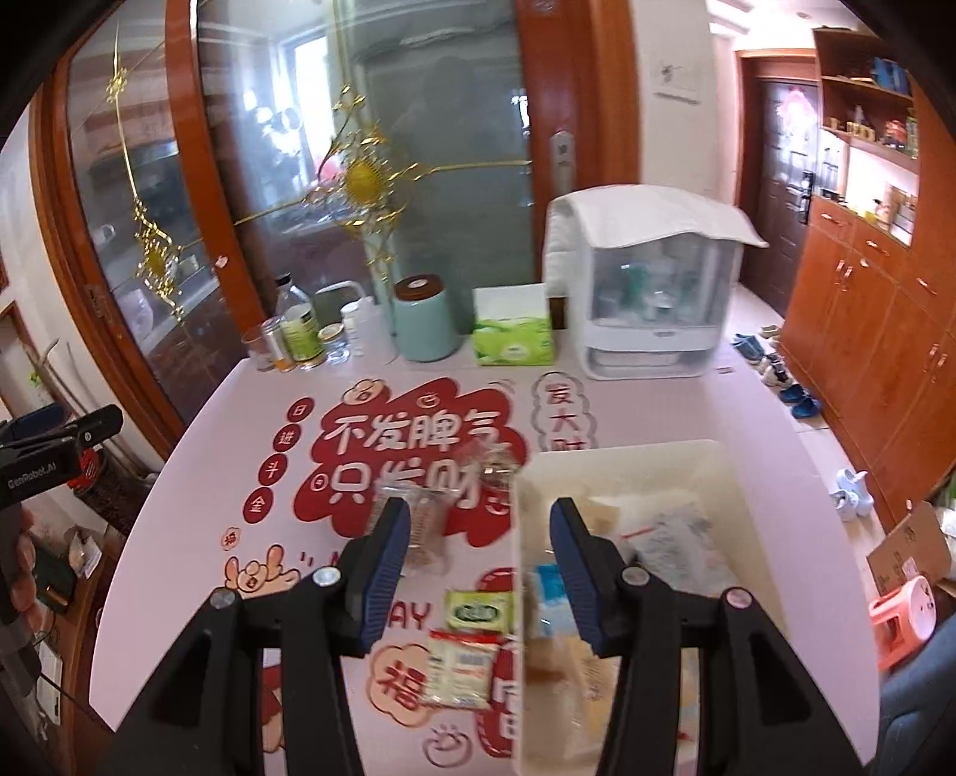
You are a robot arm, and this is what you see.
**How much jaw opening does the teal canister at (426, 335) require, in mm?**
99 mm.

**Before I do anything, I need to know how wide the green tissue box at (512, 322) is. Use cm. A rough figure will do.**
13 cm.

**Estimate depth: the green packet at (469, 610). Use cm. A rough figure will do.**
32 cm.

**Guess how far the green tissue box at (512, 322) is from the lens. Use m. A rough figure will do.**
0.59 m.

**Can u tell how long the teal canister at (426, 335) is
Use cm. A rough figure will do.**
15 cm.

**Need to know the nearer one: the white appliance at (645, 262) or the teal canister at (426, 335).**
The white appliance.

